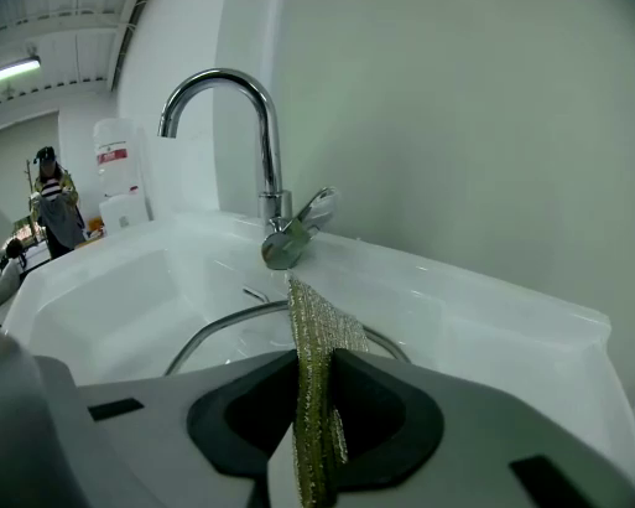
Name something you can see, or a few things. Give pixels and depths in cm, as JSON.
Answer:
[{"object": "green-gold scouring cloth", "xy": [315, 415], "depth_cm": 7.8}, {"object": "faucet", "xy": [269, 141], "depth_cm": 19.9}]

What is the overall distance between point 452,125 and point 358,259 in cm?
28.5

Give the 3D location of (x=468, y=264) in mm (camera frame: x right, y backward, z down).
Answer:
(282, -293, 18)

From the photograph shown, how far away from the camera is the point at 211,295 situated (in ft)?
1.03

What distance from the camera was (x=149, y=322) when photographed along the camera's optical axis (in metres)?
0.29

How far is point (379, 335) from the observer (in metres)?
0.16

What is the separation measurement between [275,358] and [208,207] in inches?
18.80

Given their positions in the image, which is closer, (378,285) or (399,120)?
(378,285)

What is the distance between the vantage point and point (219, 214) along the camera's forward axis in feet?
1.33

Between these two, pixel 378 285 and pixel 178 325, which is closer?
pixel 378 285

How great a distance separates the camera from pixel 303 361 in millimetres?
93

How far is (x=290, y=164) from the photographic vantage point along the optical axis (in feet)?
1.45

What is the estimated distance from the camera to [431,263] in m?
0.22

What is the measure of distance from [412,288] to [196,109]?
60.8 centimetres

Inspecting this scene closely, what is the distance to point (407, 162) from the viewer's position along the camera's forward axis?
0.30 m

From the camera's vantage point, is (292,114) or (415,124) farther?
(292,114)

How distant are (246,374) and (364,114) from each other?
42.7 centimetres

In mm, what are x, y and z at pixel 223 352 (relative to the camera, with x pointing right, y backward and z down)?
(-160, -274, 165)
